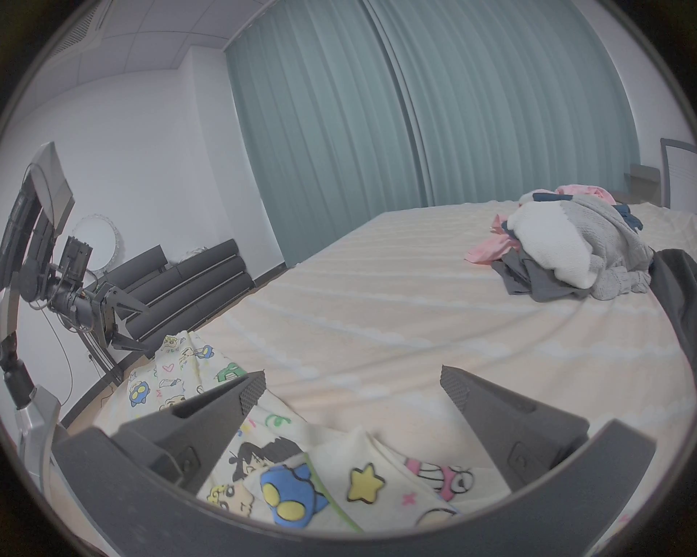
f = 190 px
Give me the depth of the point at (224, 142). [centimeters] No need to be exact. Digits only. 141
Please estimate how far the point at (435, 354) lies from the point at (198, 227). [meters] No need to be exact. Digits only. 2.04
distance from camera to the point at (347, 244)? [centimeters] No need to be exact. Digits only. 67
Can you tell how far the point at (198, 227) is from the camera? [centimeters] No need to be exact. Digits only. 145
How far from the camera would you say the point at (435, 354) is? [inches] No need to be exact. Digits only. 6
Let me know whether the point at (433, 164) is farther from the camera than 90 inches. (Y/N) N
